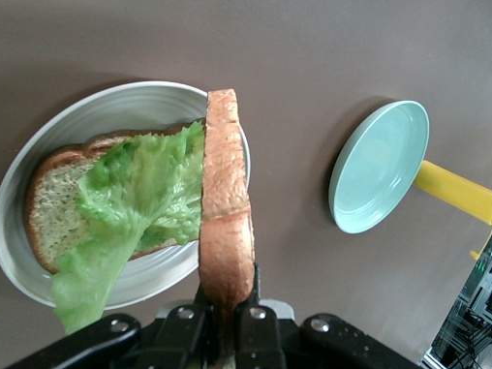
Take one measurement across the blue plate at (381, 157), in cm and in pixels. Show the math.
Real size ≈ 19.2 cm
Edge pixels: (345, 230), (410, 100)
Size in pixels = √((410 - 345)² + (230 - 100)²) = 145 px
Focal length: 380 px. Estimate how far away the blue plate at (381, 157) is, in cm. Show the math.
Depth = focal length × real size / size in pixels = 380 × 19.2 / 145 = 50.3 cm
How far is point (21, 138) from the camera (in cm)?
24.3
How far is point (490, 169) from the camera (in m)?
0.90
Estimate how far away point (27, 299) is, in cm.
29.3
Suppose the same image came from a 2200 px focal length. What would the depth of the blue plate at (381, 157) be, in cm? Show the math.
Depth = focal length × real size / size in pixels = 2200 × 19.2 / 145 = 291.3 cm
